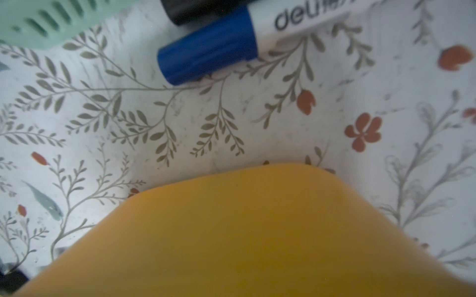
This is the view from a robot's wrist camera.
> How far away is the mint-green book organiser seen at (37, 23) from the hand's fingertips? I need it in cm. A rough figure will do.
about 12 centimeters
